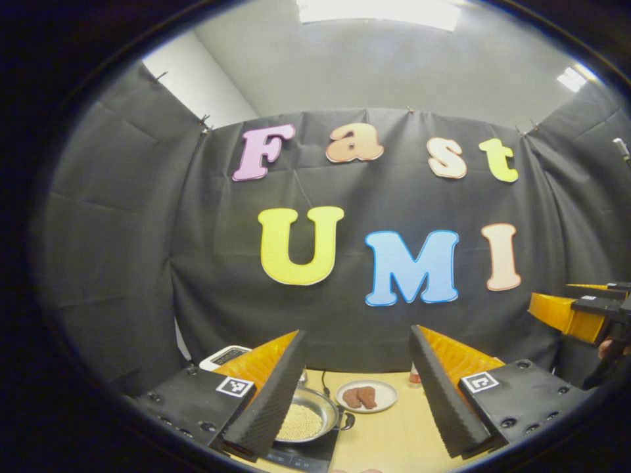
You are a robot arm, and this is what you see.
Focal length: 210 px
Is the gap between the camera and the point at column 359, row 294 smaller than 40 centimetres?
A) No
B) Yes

A) No

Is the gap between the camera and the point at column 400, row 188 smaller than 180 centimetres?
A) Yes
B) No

A) Yes

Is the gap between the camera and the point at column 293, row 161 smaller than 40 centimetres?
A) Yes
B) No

B) No

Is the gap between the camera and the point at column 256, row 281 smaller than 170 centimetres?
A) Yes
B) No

A) Yes

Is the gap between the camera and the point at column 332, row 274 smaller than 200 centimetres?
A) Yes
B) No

A) Yes

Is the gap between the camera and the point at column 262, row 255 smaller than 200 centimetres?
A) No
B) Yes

B) Yes

